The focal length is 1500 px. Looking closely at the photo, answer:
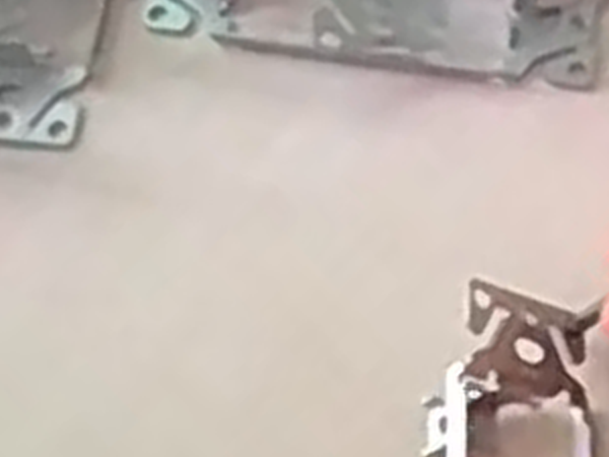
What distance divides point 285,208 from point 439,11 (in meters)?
0.058

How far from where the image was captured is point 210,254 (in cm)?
33.0

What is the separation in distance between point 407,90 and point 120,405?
0.095 metres

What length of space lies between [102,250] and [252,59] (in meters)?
0.057

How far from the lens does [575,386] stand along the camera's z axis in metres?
0.304

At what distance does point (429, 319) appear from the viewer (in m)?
0.324

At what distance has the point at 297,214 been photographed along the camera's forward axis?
332 millimetres

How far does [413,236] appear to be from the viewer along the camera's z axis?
0.329 meters

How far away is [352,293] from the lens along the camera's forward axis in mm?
325

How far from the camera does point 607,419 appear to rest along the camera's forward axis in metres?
0.309

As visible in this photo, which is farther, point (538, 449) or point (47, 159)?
point (47, 159)

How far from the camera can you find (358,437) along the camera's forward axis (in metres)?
0.314

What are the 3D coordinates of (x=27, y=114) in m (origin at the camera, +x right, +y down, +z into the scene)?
(-0.063, -0.026, 0.348)

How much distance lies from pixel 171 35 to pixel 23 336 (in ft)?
0.259

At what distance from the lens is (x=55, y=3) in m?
0.352

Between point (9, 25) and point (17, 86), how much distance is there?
14mm

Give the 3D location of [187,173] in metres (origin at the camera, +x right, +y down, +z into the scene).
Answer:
(-0.026, -0.012, 0.338)

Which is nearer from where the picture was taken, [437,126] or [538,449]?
[538,449]

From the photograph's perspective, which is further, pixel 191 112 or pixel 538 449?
pixel 191 112

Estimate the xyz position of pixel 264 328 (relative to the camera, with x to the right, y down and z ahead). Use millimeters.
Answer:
(-8, 21, 323)
